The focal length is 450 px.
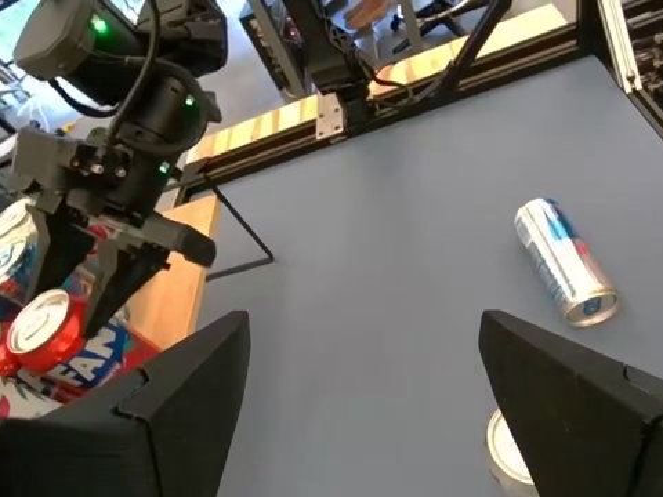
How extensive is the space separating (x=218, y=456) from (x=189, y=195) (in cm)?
86.3

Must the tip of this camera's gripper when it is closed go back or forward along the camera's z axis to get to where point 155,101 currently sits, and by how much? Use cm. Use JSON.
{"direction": "forward", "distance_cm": 22.0}

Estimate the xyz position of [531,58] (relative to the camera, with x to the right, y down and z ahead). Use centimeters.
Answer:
(31.4, -30.0, 70.8)

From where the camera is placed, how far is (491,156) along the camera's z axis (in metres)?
0.64

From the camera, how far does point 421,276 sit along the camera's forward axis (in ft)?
1.82

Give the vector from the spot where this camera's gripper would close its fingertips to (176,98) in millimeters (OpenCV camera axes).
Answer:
(-126, -133, 226)

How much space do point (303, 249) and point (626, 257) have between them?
0.41 m

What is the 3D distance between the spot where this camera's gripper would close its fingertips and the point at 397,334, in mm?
422

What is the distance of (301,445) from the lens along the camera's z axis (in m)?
0.48

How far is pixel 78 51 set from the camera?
11.54 inches

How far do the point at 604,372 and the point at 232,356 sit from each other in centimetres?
6.7

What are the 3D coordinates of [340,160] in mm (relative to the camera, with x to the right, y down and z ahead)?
(15, -150, 770)

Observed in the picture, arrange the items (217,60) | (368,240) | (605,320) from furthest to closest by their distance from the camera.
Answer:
(368,240) → (605,320) → (217,60)

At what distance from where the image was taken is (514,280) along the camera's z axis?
0.50 metres

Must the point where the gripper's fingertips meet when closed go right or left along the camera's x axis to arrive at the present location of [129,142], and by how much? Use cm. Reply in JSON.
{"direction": "left", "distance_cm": 15.3}

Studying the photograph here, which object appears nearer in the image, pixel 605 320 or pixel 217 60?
pixel 217 60

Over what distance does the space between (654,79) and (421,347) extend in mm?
619

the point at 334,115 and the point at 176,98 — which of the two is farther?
the point at 334,115

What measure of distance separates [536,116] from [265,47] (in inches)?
102.29

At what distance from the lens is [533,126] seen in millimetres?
639

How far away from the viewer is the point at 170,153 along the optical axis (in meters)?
0.34

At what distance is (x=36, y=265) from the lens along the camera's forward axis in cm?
35.2

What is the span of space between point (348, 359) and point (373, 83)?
1.735ft

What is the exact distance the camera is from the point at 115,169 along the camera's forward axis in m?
0.31

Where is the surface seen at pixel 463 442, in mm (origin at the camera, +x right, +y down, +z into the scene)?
(124, 183, 419)

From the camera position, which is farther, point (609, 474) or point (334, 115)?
point (334, 115)

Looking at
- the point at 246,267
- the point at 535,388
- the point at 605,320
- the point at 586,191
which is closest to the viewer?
the point at 535,388
